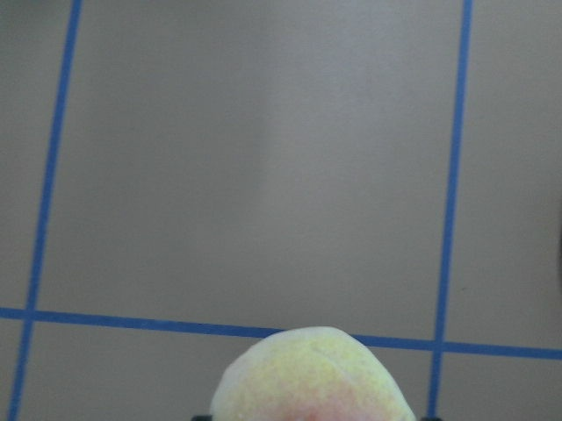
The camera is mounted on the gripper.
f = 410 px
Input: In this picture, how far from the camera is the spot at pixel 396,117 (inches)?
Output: Approximately 16 in.
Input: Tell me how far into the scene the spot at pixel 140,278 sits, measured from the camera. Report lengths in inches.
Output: Approximately 15 in.
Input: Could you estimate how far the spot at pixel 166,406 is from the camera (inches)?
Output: Approximately 15 in.
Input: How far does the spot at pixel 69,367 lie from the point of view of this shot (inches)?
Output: Approximately 15 in.
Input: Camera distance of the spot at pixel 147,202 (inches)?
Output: Approximately 16 in.
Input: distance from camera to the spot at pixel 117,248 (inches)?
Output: Approximately 16 in.
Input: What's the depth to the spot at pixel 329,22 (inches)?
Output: Approximately 16 in.
